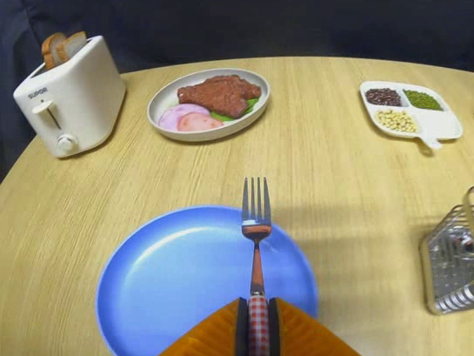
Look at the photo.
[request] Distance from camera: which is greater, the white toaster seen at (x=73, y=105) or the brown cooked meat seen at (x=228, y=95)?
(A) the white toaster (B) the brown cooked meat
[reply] B
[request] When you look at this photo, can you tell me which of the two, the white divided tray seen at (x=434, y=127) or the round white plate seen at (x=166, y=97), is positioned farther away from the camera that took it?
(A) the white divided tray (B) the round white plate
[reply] B
